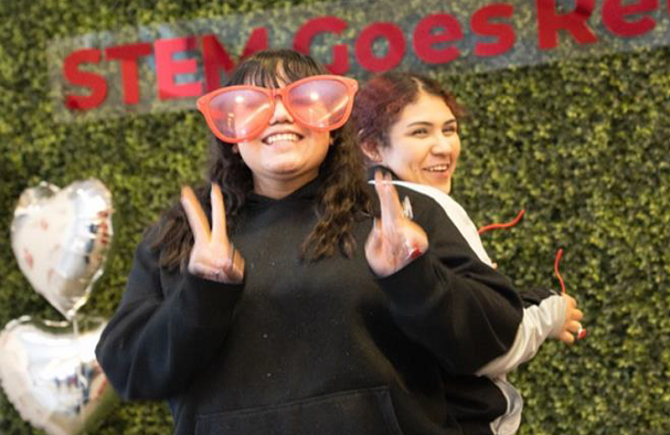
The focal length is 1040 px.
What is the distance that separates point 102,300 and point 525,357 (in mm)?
2664

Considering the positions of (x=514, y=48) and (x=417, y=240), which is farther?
(x=514, y=48)

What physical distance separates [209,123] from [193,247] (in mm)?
276

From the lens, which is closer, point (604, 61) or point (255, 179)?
point (255, 179)

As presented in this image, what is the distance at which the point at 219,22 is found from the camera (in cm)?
406

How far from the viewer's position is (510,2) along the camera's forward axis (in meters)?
3.70

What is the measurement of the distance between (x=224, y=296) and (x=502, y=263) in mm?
2233

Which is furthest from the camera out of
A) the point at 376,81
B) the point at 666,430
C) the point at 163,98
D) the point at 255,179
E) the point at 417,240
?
the point at 163,98

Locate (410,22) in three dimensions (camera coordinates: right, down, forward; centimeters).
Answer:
(28, -71, 382)

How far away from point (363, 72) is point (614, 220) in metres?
1.06

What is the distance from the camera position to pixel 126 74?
4.18 m

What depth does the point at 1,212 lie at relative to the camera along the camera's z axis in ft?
14.1

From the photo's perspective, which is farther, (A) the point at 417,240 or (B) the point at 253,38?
(B) the point at 253,38

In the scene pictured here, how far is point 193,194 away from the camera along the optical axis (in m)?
1.60

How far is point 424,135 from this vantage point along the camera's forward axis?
231 cm

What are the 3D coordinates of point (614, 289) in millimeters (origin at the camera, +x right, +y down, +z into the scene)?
(942, 244, 3522)

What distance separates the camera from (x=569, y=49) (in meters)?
3.61

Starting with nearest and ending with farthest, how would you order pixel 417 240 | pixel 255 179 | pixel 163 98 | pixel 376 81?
1. pixel 417 240
2. pixel 255 179
3. pixel 376 81
4. pixel 163 98

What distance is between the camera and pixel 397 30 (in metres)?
3.83

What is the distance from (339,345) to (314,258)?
0.47 ft

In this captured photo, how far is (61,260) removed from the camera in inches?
148

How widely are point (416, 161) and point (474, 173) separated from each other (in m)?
1.44

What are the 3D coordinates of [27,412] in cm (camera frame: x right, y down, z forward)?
(-113, 71, 382)
